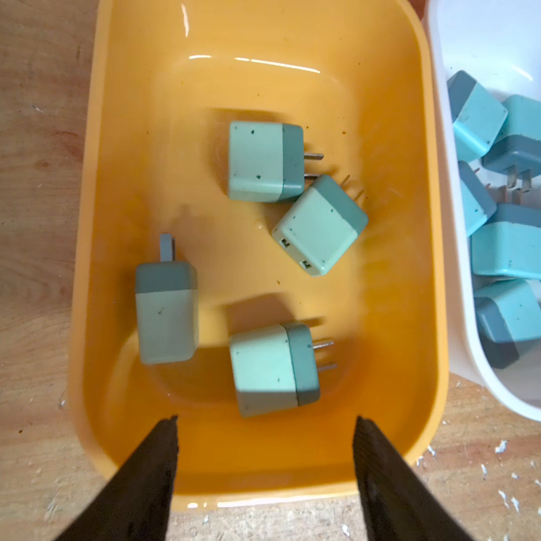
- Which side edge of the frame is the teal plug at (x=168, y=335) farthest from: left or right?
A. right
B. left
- A. right
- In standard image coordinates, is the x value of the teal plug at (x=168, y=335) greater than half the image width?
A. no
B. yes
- A. no
